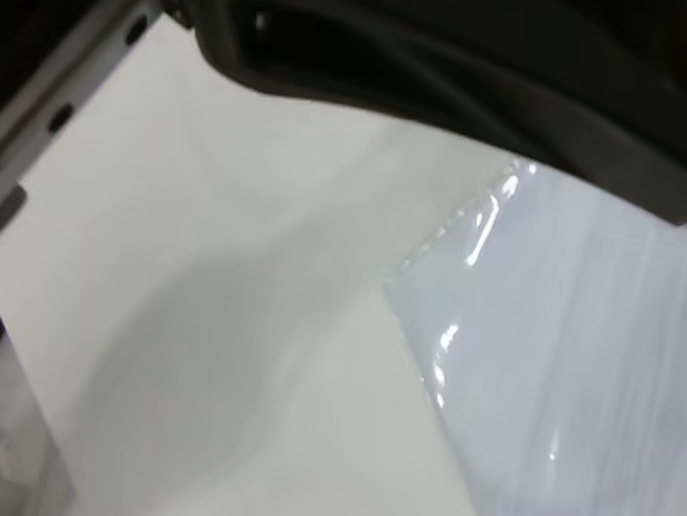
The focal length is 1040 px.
Q1. Depth reading at pixel (129,380) in inches?
A1. 21.3in

Q2. How far into the scene is pixel (481,398), counting from the camera in inches?
A2. 14.9in

Q3. What's the camera depth reading for pixel (600,467) in inches?
A3. 13.2in

Q4. Measure how much further back pixel (330,175) is relative to pixel (496,385). Measure in inches.
A4. 4.1in

Q5. What's the depth to pixel (81,344) in inches?
A5. 23.1in

Q6. Quick one: depth of pixel (77,199) in inches?
A6. 25.3in

